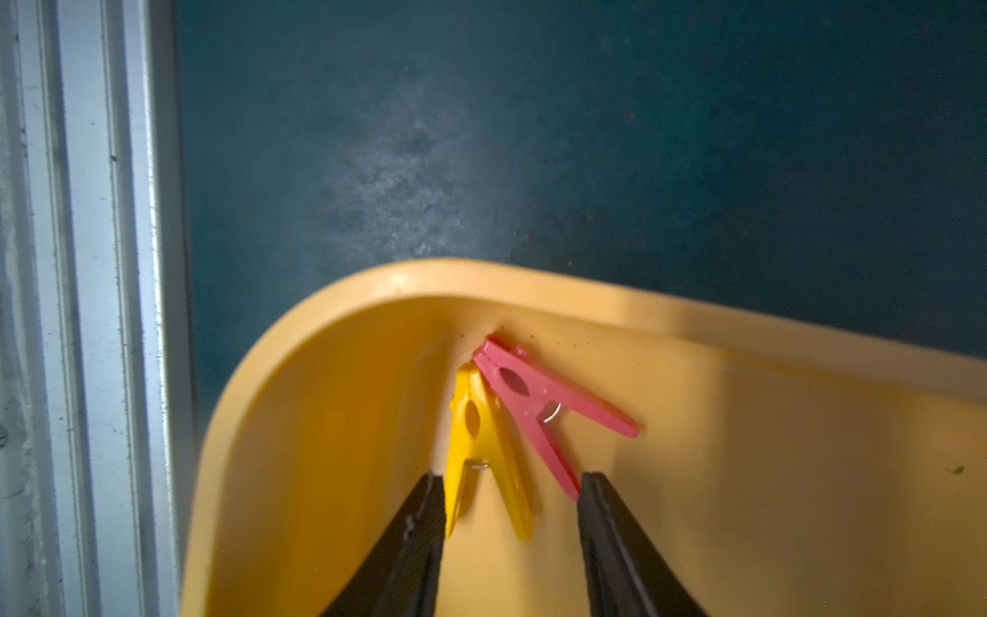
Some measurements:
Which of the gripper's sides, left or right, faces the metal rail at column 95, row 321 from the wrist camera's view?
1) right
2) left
2) left
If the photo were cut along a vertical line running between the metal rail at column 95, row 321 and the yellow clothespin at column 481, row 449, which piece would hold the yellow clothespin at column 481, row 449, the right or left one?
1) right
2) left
1) right
